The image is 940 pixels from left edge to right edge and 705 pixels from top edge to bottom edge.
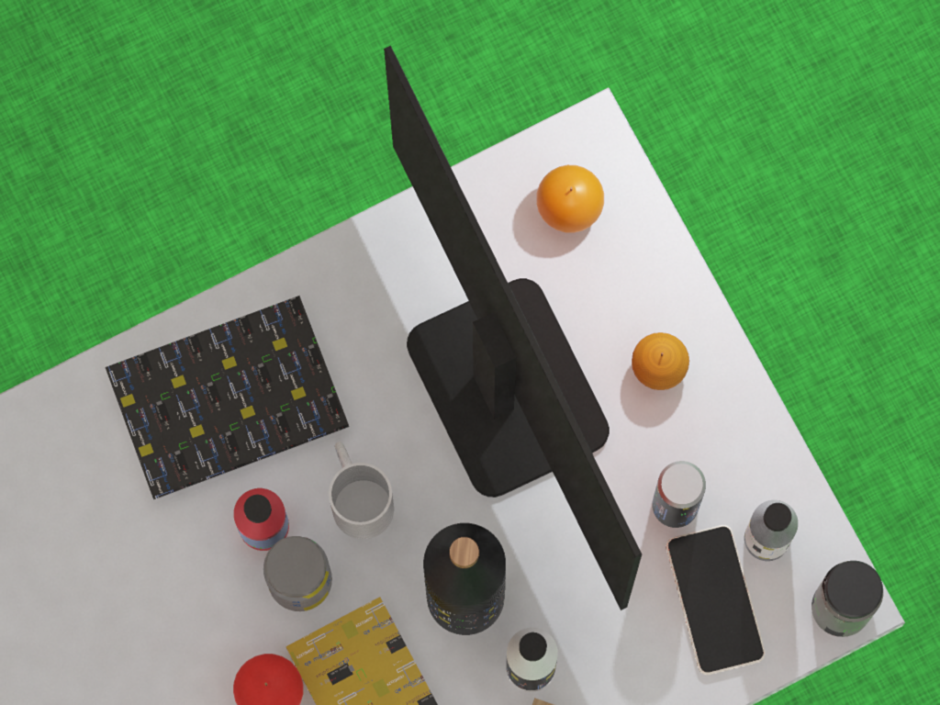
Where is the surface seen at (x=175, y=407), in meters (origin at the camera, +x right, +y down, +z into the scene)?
(-0.335, 0.062, 3.872)

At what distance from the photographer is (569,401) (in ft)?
12.712

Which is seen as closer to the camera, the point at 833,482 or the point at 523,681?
the point at 523,681

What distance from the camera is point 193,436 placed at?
152.15 inches

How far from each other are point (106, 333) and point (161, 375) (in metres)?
0.686

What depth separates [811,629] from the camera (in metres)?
3.827

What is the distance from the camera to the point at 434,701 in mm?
3796

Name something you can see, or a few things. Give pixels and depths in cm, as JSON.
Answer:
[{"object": "book", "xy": [227, 397], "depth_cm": 387.5}]

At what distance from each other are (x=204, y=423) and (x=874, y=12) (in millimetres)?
1277

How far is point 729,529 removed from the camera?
12.610 ft

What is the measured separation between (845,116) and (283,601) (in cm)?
125.2

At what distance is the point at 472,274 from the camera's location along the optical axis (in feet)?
12.041

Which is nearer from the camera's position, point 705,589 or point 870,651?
point 705,589

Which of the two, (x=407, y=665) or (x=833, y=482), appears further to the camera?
(x=833, y=482)

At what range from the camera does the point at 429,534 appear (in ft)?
12.637

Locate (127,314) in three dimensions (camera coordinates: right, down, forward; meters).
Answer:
(-0.459, -0.051, 4.556)

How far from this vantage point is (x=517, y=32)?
464.1 cm

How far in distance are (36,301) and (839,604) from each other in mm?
1356
